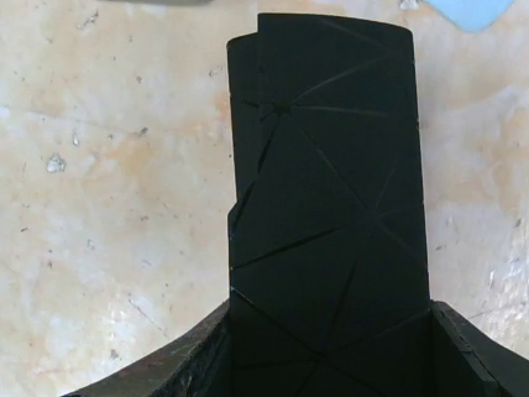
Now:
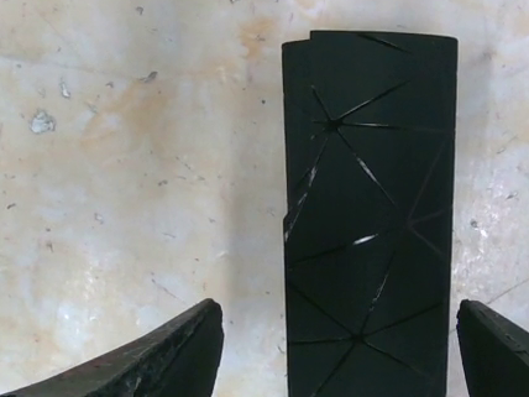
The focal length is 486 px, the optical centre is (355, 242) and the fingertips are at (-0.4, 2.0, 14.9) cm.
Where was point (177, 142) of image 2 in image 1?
[159, 185]
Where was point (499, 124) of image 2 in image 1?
[430, 184]
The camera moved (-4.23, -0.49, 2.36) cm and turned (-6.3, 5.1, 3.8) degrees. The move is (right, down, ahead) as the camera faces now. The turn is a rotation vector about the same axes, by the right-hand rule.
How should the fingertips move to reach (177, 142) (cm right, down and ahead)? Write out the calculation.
Same point in image 1: (159, 185)
Lens distortion: small
With the camera's turn undone = (159, 185) rotated by (6.3, -5.1, -3.8) degrees = (97, 142)
Parallax in x = 97 - 177 = -80 px
Pixels from centre = 97 - 355 = -258 px
Depth = (focal length · move right - pixels from centre · move ahead) / parallax = (486 · (-4.23) - (-258) · 2.36) / (-80) = (-2055.78 - (-608.88)) / (-80) = -1446.9 / (-80) = 18.1 cm
Right of the camera = (x - centre x) · depth / focal length = (177 - 355) · 18.1 / 486 = -6.6 cm
Down from the camera = (y - centre y) · depth / focal length = (142 - 242) · 18.1 / 486 = -3.7 cm
From the fingertips = (right, down, depth) - fingertips = (-6.6, -3.7, 18.1) - (-0.4, 2.0, 14.9) = (-6.2, -5.7, 3.2) cm
If I closed now, would that point be between the fingertips? no
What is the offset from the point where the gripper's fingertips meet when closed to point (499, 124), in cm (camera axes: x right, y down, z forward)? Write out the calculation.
Same point in image 1: (430, 184)
Lens distortion: small
With the camera's turn undone = (430, 184) rotated by (6.3, -5.1, -3.8) degrees = (381, 126)
Parallax in x = 381 - 499 = -118 px
Pixels from centre = 381 - 355 = 26 px
Depth = (focal length · move right - pixels from centre · move ahead) / parallax = (486 · (-4.23) - 26 · 2.36) / (-118) = (-2055.78 - 61.36) / (-118) = -2117.14 / (-118) = 17.9 cm
Right of the camera = (x - centre x) · depth / focal length = (499 - 355) · 17.9 / 486 = 5.3 cm
Down from the camera = (y - centre y) · depth / focal length = (124 - 242) · 17.9 / 486 = -4.3 cm
From the fingertips = (right, down, depth) - fingertips = (5.3, -4.3, 17.9) - (-0.4, 2.0, 14.9) = (5.7, -6.3, 3.0) cm
If I closed now, would that point be between the fingertips? no
